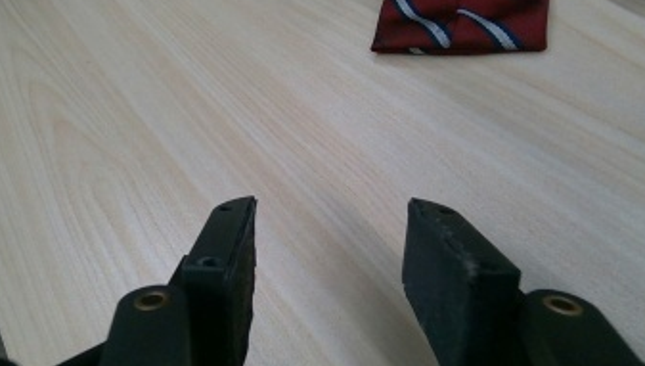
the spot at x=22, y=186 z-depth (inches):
7.8
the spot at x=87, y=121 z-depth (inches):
8.1
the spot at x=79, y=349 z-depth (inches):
6.1
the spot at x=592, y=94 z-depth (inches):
6.0
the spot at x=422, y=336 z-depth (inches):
5.2
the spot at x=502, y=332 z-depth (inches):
2.8
